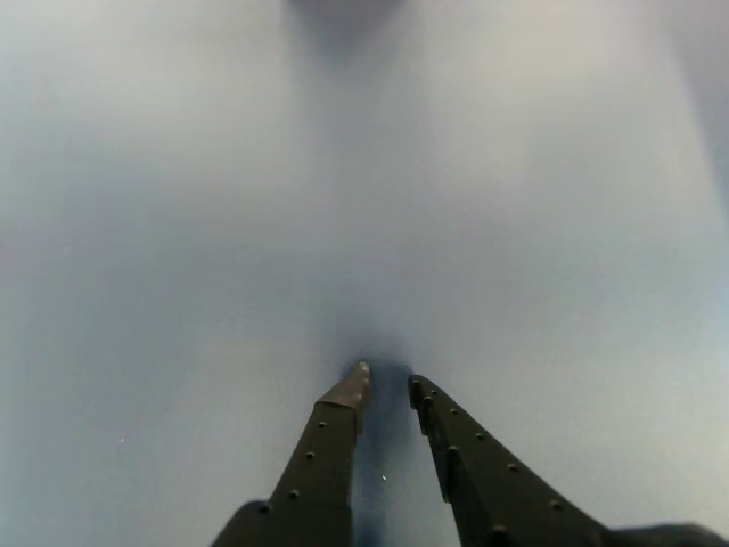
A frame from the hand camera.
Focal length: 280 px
Question: Quick one: the spot at <434, 393> or the spot at <530, 176>, which is farther out from the camera?
Answer: Looks like the spot at <530, 176>.

Question: Could you estimate how far the spot at <605, 143> is from the camera? A rough figure will do.
Answer: Estimated at 0.13 m.

Question: Distance of the spot at <128, 490> from camera < 0.05 m?
Answer: nope

Question: In this image, is the spot at <558, 334> over 0.2 m away from the camera?
Answer: nope

Question: Please verify whether the lens is less than 0.25 m from the spot at <411, 258>.
Answer: yep

Question: If I drew a straight line from the spot at <131, 415> to the spot at <605, 143>, how long would it be? A rough figure will do.
Answer: Roughly 0.25 m in a straight line.

Question: From where this photo was taken, how far away is the spot at <131, 415>? A rough figure will do.
Answer: It's about 0.13 m away.

Question: dist the spot at <530, 176> to the spot at <411, 258>? A rough figure will do.
Answer: That's roughly 0.07 m.

